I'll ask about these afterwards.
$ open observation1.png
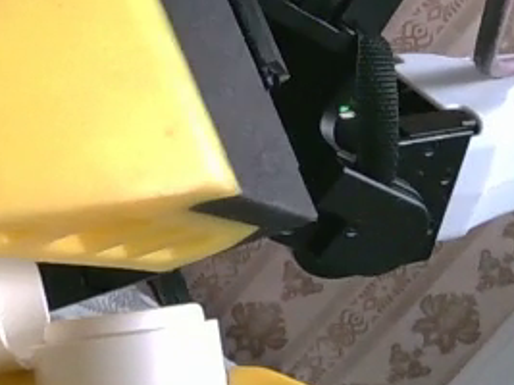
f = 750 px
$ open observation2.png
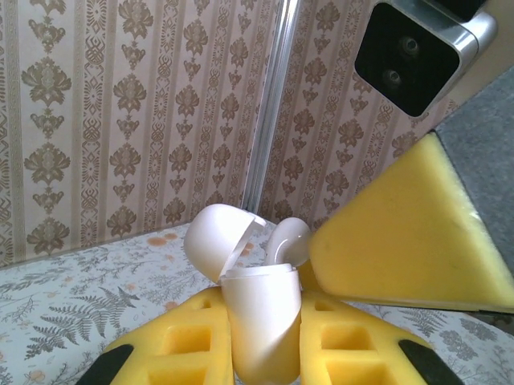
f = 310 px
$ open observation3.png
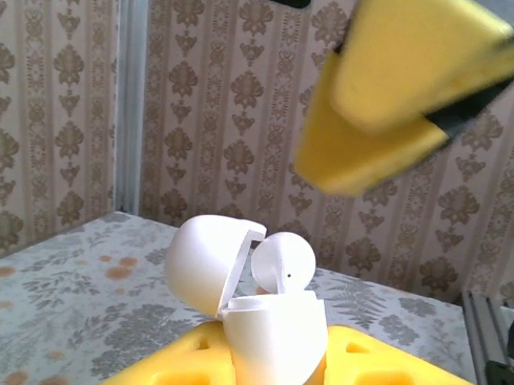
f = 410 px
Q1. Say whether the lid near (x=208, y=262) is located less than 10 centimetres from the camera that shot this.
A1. yes

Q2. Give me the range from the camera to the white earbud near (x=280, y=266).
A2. about 8.9 centimetres

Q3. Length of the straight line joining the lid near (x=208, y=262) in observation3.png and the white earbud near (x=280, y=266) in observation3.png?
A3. about 1.9 centimetres

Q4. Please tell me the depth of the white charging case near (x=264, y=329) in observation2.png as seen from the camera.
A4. about 7.2 centimetres

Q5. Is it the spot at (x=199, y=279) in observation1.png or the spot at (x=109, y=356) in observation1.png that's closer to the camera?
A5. the spot at (x=109, y=356) in observation1.png

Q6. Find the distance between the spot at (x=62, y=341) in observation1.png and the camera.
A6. about 7.3 centimetres

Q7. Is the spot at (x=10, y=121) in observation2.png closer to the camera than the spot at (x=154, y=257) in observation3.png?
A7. yes

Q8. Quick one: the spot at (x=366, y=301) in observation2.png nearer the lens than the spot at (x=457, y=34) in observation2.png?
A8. yes

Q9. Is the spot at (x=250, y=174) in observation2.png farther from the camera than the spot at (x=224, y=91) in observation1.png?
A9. yes

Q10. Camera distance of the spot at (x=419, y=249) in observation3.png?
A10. about 74.2 centimetres

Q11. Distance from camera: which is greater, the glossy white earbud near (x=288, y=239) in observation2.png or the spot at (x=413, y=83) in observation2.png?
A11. the spot at (x=413, y=83) in observation2.png

